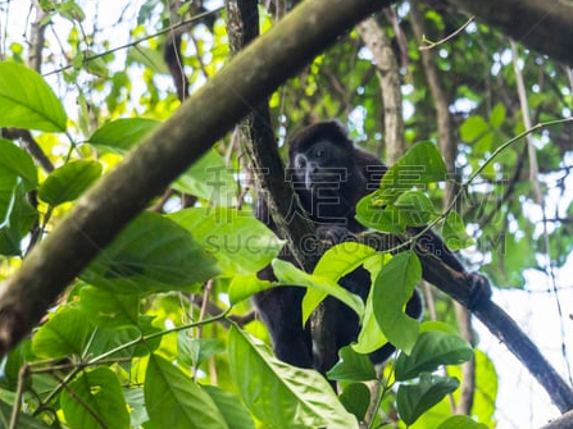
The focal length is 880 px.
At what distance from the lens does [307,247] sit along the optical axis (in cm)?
312

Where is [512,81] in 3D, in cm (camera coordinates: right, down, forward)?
(163, -96, 621)

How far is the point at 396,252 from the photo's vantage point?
2221mm

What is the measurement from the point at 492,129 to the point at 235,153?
185 centimetres

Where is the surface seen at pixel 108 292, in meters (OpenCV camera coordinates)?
(-0.37, 0.16, 1.87)

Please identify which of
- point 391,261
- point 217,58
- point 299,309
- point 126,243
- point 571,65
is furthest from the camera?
point 217,58

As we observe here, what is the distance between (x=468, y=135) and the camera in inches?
228

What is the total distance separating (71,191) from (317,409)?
29.3 inches

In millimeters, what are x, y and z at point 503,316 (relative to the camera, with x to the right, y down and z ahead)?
(873, 414, 3481)

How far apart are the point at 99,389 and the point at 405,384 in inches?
34.5

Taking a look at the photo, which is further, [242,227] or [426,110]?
[426,110]

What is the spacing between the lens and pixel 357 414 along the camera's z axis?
2.47 meters

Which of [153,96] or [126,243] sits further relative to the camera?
[153,96]

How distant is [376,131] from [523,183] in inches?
49.2

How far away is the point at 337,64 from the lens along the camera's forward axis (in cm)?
648

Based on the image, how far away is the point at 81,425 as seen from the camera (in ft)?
7.18

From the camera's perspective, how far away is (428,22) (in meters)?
6.51

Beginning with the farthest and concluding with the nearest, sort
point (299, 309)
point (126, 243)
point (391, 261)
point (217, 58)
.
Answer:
point (217, 58) > point (299, 309) > point (391, 261) > point (126, 243)

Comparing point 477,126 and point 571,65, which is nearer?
point 571,65

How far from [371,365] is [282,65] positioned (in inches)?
52.9

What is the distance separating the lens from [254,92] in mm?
1275

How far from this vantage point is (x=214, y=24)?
232 inches

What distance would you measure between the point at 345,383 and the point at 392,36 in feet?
14.0
